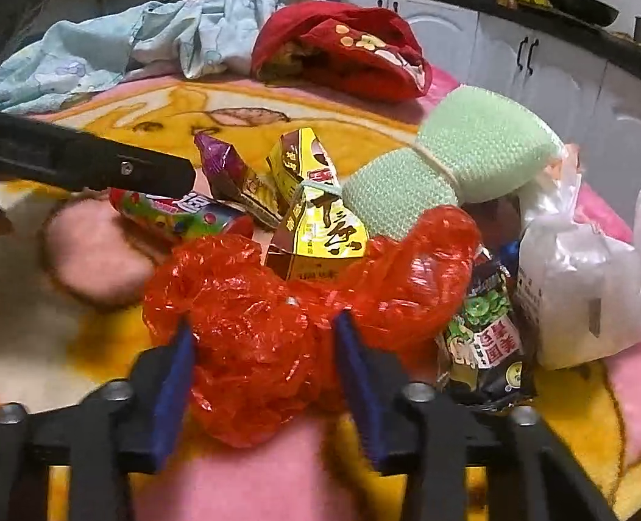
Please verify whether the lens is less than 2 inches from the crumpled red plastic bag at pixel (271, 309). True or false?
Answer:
false
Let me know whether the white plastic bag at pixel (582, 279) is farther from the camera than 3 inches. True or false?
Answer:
true
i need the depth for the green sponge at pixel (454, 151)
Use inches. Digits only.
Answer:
7.3
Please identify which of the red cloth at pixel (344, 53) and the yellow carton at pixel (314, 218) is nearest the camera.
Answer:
yellow carton
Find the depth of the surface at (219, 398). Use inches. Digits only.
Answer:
4.1
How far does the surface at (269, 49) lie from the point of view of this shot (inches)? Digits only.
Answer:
16.0
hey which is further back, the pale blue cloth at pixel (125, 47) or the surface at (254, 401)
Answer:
pale blue cloth at pixel (125, 47)
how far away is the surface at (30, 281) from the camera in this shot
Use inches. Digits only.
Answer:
6.3
